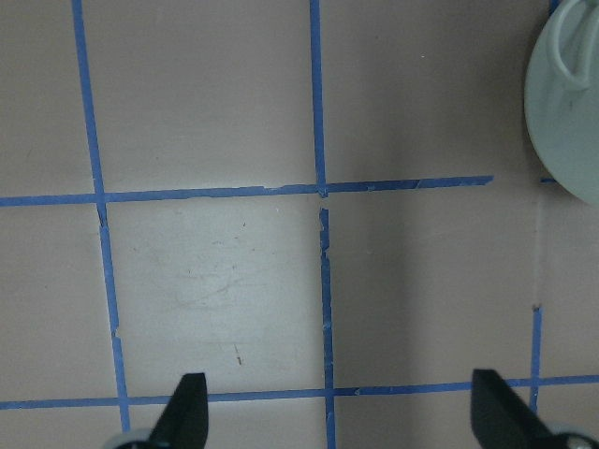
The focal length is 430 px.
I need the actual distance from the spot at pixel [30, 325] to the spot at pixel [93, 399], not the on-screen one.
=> Approximately 11.2 cm.
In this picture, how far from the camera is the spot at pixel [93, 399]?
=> Approximately 50.6 cm.
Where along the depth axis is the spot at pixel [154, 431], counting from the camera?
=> Approximately 11.3 cm.
